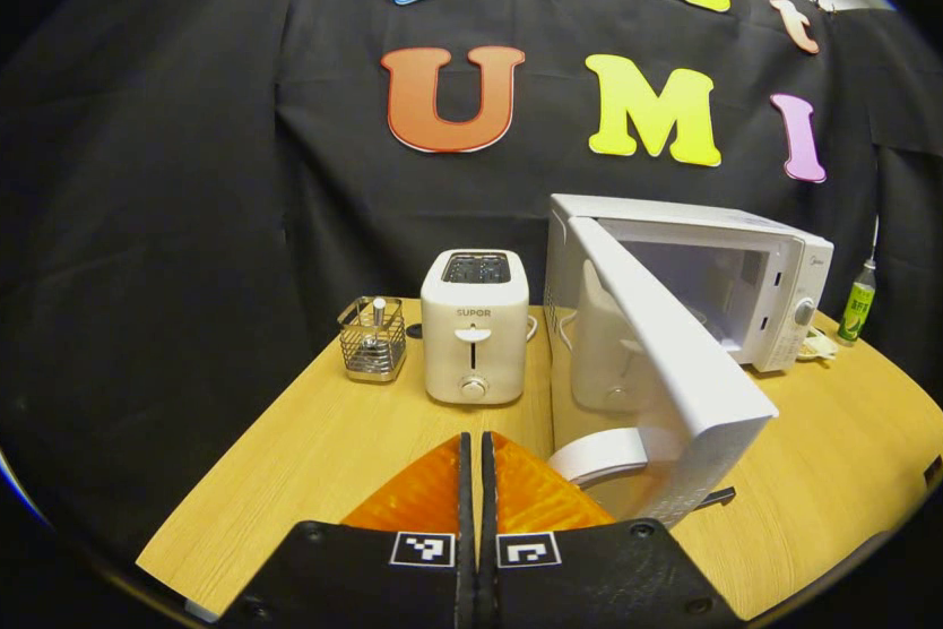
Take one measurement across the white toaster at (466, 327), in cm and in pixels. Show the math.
Physical size ≈ 12.6 cm
Opposite edges: (421, 327), (534, 327)
Apparent size = 534 - 421 = 113 px
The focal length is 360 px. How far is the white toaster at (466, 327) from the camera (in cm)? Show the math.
Depth = focal length × physical size / apparent size = 360 × 12.6 / 113 = 40.1 cm
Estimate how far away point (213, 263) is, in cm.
58.9
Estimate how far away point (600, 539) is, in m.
0.062
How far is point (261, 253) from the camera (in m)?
0.690
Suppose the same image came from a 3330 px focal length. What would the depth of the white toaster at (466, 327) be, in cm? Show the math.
Depth = focal length × physical size / apparent size = 3330 × 12.6 / 113 = 371.3 cm
